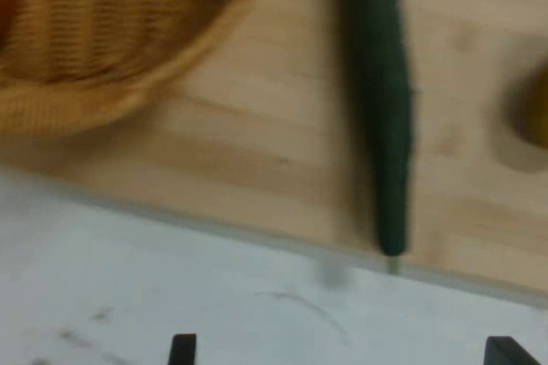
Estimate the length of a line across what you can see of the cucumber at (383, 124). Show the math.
Real size ≈ 3.0 cm
Edge pixels: (362, 128), (413, 120)
Size in the image = √((413 − 362)² + (128 − 120)²) = 52 px
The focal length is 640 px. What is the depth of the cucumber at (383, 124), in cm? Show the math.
Distance = focal length × real size / size in the image = 640 × 3.0 / 52 = 36.9 cm
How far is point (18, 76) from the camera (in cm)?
36.7
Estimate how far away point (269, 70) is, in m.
0.407
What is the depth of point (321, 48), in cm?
41.0
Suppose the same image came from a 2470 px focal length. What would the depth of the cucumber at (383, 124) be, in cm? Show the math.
Distance = focal length × real size / size in the image = 2470 × 3.0 / 52 = 142.5 cm
